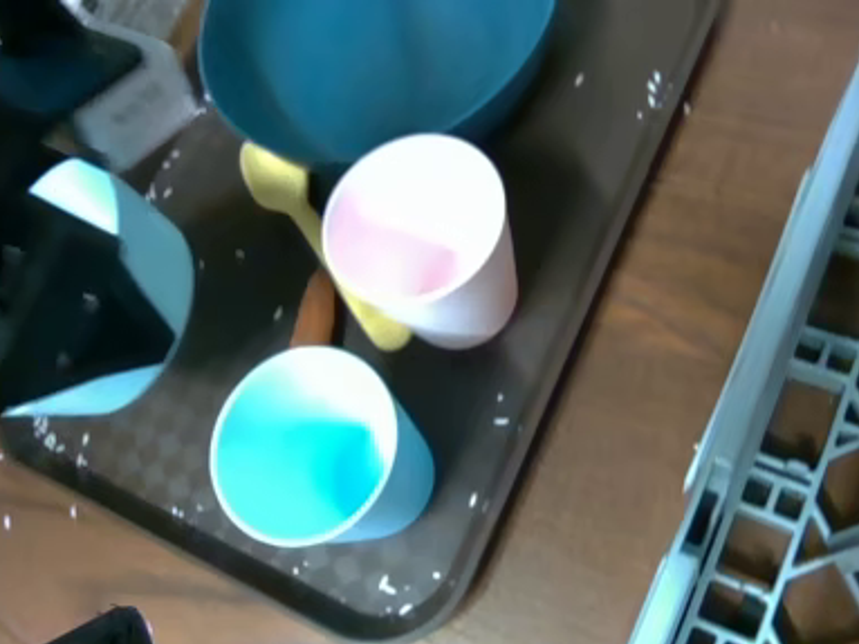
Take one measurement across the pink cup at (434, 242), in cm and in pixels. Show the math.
Real size ≈ 7.7 cm
Edge pixels: (323, 256), (510, 233)
Size in the image = √((510 - 323)² + (256 - 233)²) = 188 px
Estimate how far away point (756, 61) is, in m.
0.376
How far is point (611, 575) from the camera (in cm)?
32.2
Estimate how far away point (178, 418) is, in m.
0.389
